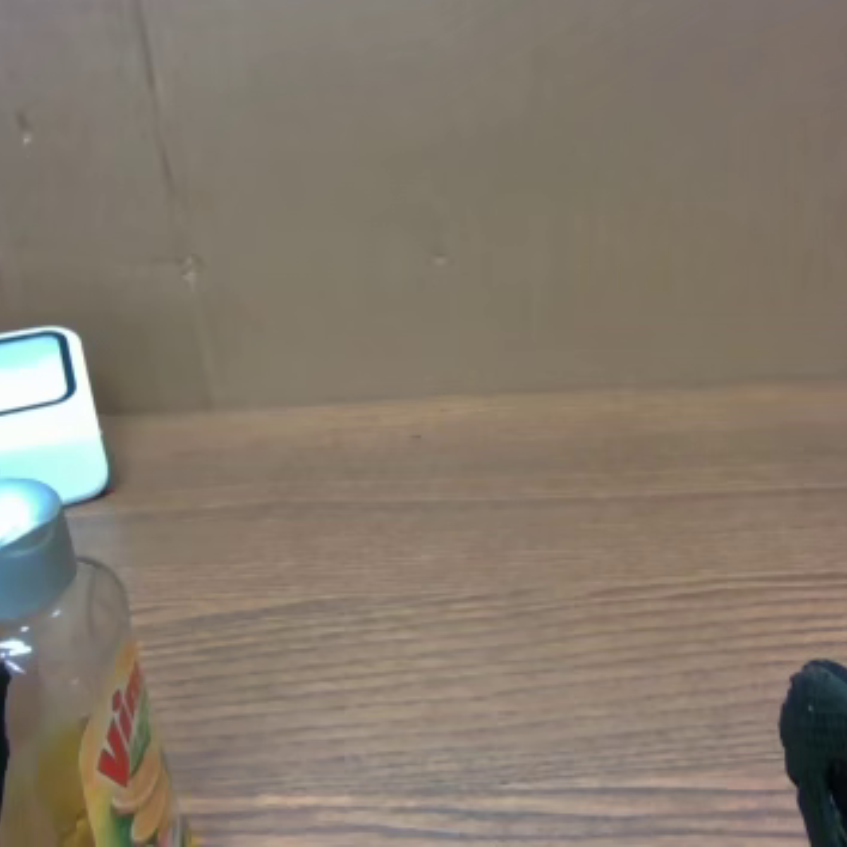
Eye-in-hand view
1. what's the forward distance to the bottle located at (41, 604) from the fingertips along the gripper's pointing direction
Around 8.0 cm forward.
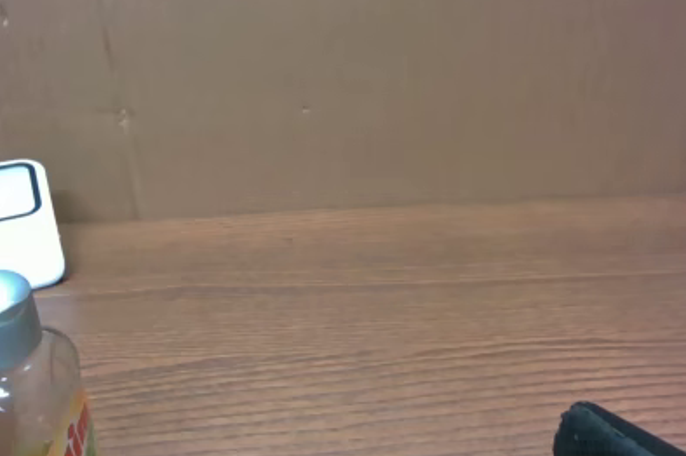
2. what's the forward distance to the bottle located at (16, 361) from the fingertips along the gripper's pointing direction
Around 8.0 cm forward.
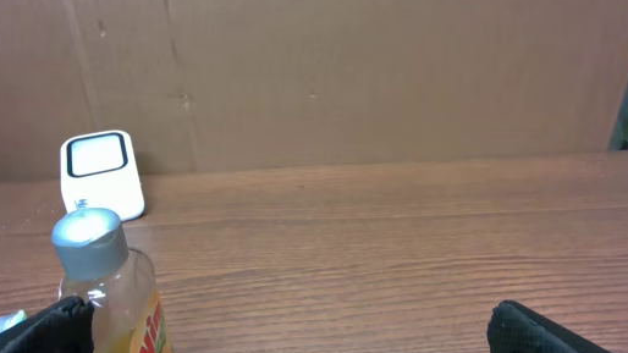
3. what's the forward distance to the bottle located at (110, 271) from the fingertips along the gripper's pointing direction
Around 8.0 cm forward.
